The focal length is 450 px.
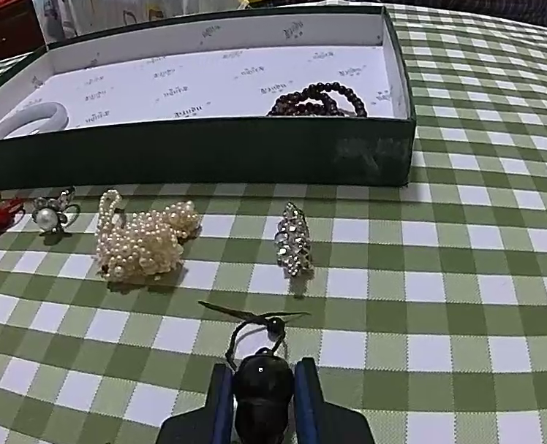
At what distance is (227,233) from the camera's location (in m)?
0.189

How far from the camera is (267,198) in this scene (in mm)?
205

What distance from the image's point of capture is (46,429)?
0.123 m

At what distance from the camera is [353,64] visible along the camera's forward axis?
31.9 cm

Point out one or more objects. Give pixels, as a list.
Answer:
- cord (263, 406)

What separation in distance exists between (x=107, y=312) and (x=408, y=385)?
11.2cm

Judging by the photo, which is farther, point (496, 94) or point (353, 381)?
point (496, 94)

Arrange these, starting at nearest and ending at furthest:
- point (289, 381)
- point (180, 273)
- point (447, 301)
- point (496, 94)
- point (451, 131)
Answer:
point (289, 381), point (447, 301), point (180, 273), point (451, 131), point (496, 94)

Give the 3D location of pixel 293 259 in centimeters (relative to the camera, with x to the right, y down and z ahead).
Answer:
(0.7, 1.4, 16.4)

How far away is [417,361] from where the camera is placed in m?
0.133

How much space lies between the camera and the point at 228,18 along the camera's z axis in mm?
358

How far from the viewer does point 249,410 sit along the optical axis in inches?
4.10

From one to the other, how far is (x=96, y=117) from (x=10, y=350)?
0.647ft

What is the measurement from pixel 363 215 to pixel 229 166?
0.066 m

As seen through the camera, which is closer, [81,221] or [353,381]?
[353,381]

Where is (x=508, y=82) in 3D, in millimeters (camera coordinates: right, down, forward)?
(177, -109, 295)

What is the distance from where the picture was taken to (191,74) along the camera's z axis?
1.102 ft

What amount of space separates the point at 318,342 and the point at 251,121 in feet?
0.323
